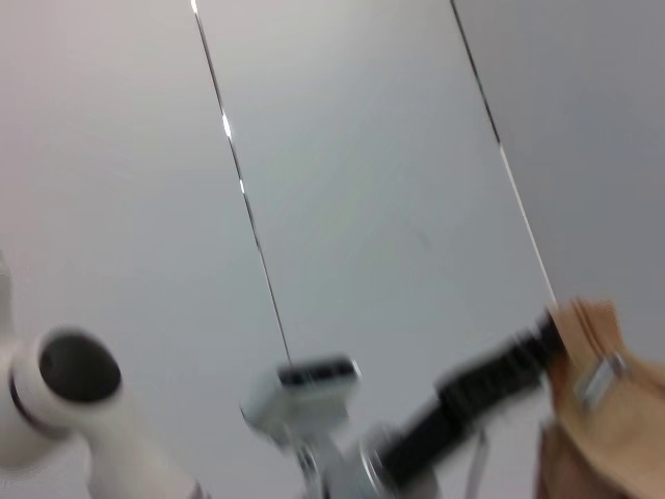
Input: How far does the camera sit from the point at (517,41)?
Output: 882 millimetres
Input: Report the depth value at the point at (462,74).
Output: 985 millimetres
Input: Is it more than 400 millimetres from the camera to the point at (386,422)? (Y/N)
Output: Y
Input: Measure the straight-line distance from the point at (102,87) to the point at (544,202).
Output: 647 millimetres
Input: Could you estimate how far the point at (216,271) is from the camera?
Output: 863 millimetres
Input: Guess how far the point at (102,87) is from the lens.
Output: 886 millimetres
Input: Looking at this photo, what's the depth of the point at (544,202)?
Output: 910 millimetres
